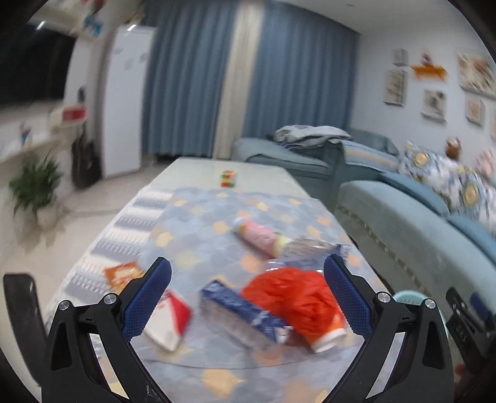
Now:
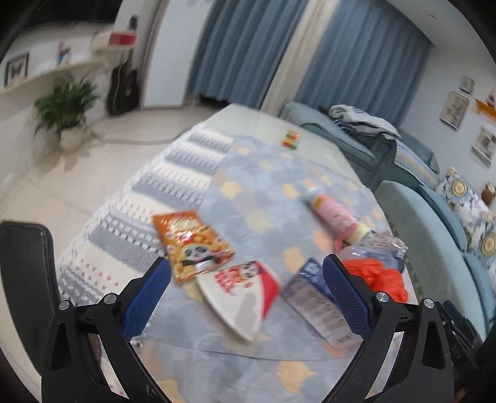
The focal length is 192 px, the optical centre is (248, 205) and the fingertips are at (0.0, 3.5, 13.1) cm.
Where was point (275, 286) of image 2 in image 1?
[185, 308]
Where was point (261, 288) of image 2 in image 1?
[171, 308]
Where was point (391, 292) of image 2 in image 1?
[308, 294]
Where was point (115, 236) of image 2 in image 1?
[82, 288]
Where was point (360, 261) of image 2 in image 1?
[271, 273]
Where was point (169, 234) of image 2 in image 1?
[115, 280]
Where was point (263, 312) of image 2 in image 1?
[177, 329]
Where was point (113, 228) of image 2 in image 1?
[80, 282]
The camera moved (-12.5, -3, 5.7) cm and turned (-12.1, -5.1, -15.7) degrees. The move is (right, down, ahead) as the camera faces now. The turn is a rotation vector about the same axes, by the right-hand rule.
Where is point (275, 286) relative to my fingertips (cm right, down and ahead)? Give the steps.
Match in image 1: (185, 308)
Lens distortion: too large to triangulate
Estimated depth ≈ 20.2 cm
Right of the camera ≈ 3.1 cm
Down from the camera ≈ 9.2 cm
Offset = (right, down, depth) - fingertips = (3.1, 9.2, 20.2) - (0.0, 3.5, 13.1) = (3.1, 5.7, 7.1) cm
Would closing now pinch that exact spot? no
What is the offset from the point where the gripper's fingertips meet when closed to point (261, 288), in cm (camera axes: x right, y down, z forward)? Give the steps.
Match in image 1: (171, 308)
Lens distortion: too large to triangulate
Estimated depth ≈ 19.4 cm
Right of the camera ≈ 1.5 cm
Down from the camera ≈ 9.0 cm
Offset = (right, down, depth) - fingertips = (1.5, 9.0, 19.4) - (0.0, 3.5, 13.1) = (1.5, 5.5, 6.3) cm
Would closing now pinch that exact spot? no
